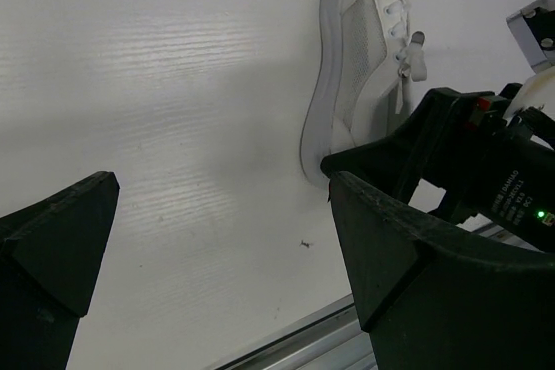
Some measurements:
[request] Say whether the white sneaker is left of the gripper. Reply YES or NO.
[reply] NO
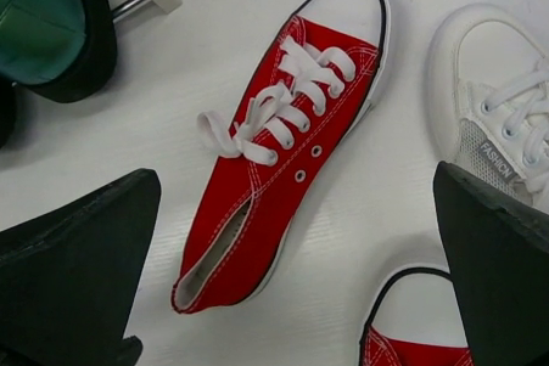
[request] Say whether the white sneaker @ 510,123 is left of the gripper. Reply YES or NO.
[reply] NO
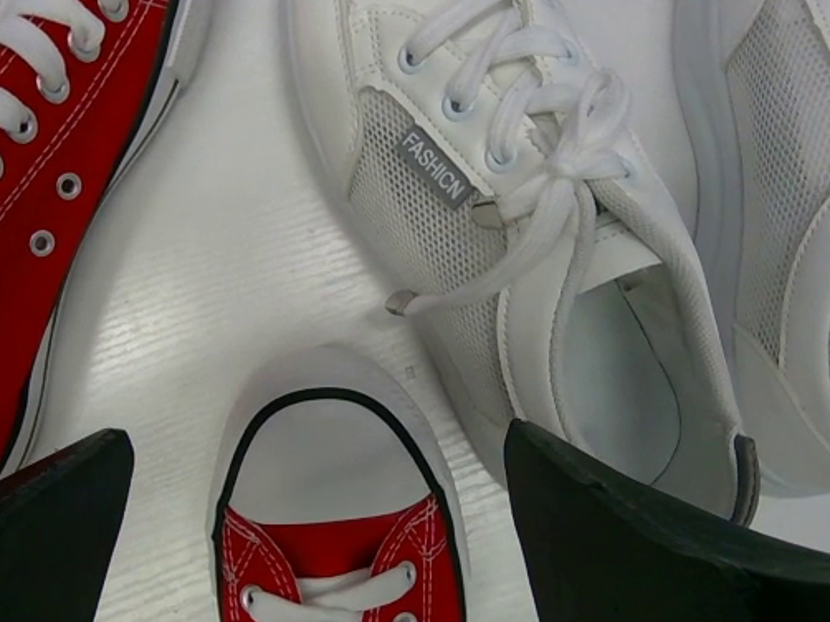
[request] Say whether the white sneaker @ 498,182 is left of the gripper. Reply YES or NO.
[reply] NO
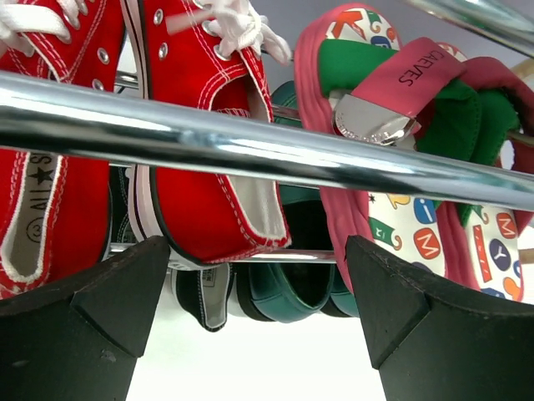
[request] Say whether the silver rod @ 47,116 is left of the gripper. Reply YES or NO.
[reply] YES
